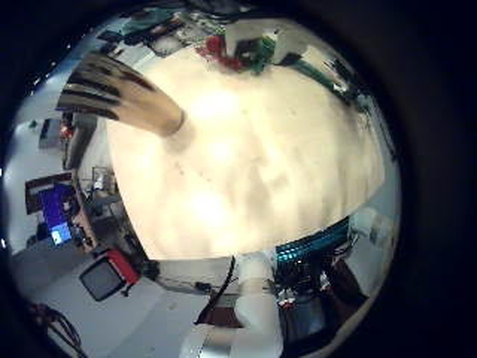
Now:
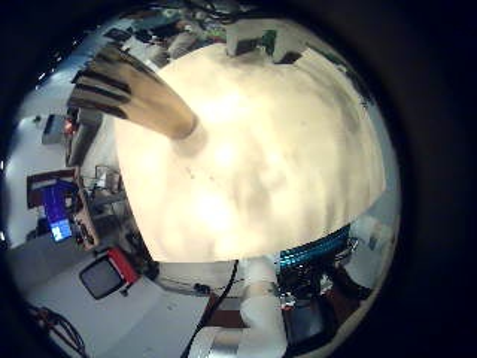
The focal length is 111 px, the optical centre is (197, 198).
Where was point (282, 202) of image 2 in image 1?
[276, 195]
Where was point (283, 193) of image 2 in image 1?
[277, 186]
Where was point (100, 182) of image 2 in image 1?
[98, 184]
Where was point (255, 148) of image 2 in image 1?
[246, 141]
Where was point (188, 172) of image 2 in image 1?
[179, 168]
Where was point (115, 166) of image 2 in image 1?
[111, 167]
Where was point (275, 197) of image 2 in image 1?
[268, 191]
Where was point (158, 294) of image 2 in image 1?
[159, 294]
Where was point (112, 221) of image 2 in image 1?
[112, 223]
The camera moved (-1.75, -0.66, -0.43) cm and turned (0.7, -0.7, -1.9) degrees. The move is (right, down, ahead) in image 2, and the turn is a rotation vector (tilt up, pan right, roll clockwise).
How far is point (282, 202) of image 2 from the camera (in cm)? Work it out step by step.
Same point in image 1: (276, 195)
Lens distortion: too large to triangulate
Depth by eye ≈ 23.1 cm
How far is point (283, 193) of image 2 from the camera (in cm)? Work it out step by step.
Same point in image 1: (277, 186)
Lens distortion: too large to triangulate
Depth by eye ≈ 22.7 cm
